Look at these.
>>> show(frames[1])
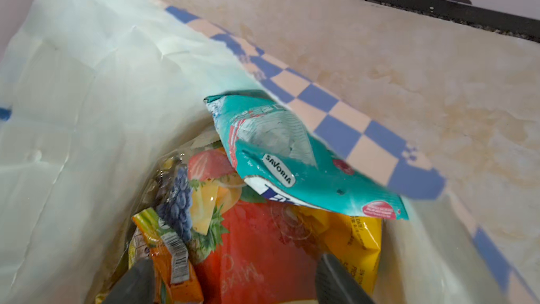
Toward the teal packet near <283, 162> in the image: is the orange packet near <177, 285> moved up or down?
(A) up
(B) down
A
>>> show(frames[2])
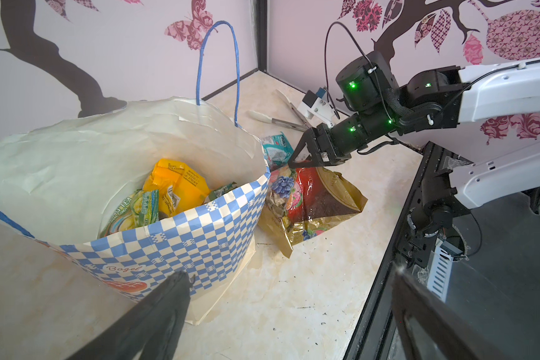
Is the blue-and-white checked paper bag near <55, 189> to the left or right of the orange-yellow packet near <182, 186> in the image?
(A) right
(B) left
B
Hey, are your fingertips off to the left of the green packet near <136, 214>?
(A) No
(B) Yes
A
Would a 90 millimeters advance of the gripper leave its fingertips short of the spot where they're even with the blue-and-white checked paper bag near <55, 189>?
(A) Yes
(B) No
A
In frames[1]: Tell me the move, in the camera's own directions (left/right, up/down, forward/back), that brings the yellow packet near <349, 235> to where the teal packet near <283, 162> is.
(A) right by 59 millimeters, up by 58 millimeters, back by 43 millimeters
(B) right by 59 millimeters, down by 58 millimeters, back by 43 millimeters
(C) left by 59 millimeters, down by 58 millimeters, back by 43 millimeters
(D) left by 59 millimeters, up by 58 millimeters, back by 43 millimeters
D
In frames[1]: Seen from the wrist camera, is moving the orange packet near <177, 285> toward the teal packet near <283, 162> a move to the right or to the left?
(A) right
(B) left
A
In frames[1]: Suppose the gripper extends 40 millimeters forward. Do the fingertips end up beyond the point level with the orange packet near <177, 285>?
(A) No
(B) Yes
A
